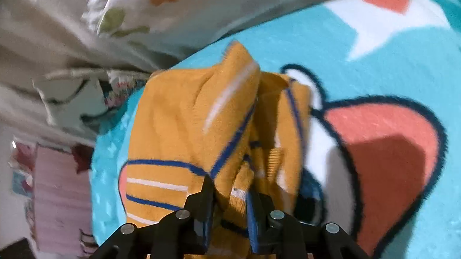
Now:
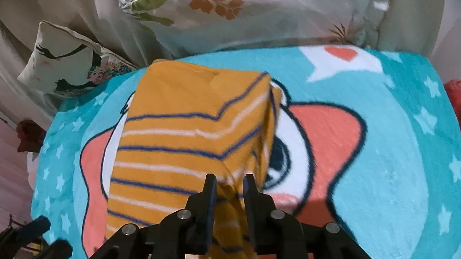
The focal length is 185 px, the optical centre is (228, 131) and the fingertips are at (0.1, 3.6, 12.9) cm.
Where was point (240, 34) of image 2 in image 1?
[237, 9]
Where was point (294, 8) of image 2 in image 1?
out of view
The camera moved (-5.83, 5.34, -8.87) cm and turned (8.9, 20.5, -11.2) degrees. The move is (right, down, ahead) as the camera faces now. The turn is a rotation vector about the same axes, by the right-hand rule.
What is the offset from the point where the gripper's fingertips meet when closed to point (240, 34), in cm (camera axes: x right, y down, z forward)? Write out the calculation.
Match in image 1: (237, 9)
Lens distortion: noticeable, but triangulation still works here
Without the rotation = (237, 9) rotated by (-8.9, -20.5, 11.2) degrees = (191, 42)
Shift in x = 191 − 240 = -49 px
Pixels from centre = 191 − 228 = -37 px
Depth = (focal length × move right − pixels from centre × move ahead) / shift = (185 × (-5.83) − (-37) × (-8.87)) / (-49) = (-1078.55 − 328.19) / (-49) = -1406.74 / (-49) = 28.7 cm
Right of the camera ≈ 2.2 cm
Down from the camera ≈ -16.7 cm
From the fingertips = (right, down, depth) − fingertips = (2.2, -16.7, 28.7) − (0.1, 3.6, 12.9) = (2.1, -20.3, 15.8) cm
Would closing now pinch that exact spot? no
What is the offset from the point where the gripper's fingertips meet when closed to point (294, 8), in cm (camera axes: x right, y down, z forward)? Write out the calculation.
Match in image 1: out of view, so can't triangulate
Depth by eye ≈ 22.4 cm
Right of the camera ≈ 10.2 cm
Down from the camera ≈ -19.0 cm
From the fingertips = (right, down, depth) − fingertips = (10.2, -19.0, 22.4) − (0.1, 3.6, 12.9) = (10.1, -22.6, 9.5) cm
Would closing now pinch that exact spot? no
